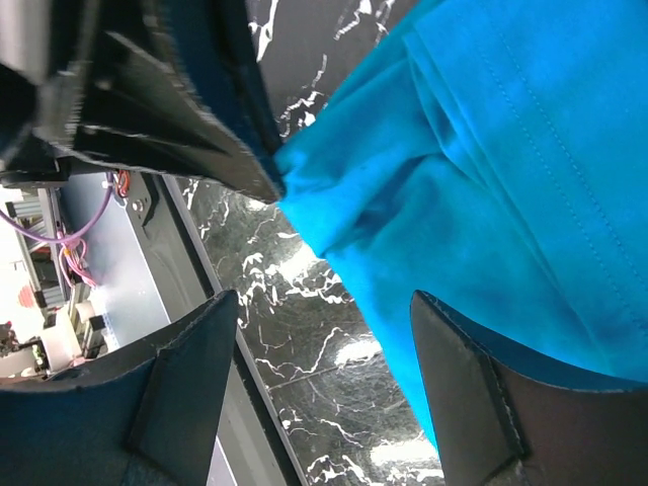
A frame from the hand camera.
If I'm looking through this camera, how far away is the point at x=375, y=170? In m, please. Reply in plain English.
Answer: It's 0.154 m away.
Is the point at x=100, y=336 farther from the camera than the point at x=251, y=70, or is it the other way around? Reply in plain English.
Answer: The point at x=100, y=336 is the more distant one.
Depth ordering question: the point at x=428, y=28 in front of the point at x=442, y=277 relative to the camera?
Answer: yes
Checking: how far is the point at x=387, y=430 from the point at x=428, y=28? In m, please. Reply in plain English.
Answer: It's about 0.228 m.
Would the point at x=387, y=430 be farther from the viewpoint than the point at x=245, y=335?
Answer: no
